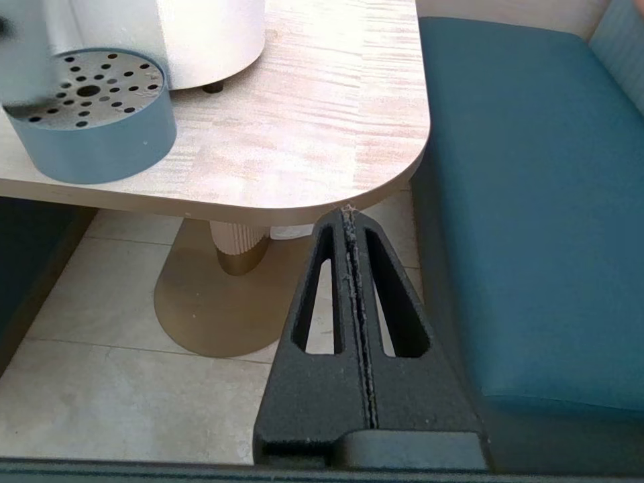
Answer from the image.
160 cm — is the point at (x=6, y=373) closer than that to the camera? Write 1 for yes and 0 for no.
1

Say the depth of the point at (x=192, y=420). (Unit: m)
approx. 0.875 m

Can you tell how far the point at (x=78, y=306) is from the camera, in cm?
approx. 103.0 cm

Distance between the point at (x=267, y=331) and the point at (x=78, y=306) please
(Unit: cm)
approx. 46.5 cm

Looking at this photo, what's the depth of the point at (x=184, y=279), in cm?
approx. 109.3 cm

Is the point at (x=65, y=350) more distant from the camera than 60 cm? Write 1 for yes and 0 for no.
1

